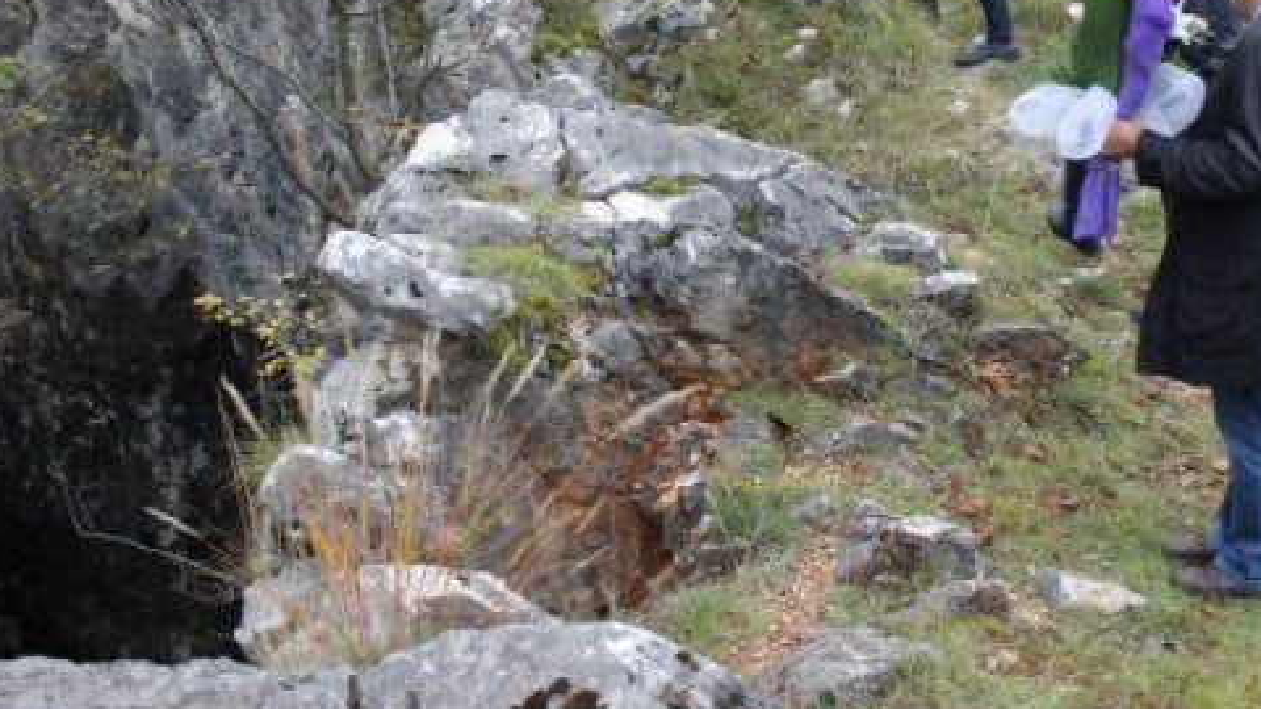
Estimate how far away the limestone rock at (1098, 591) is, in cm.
409.8
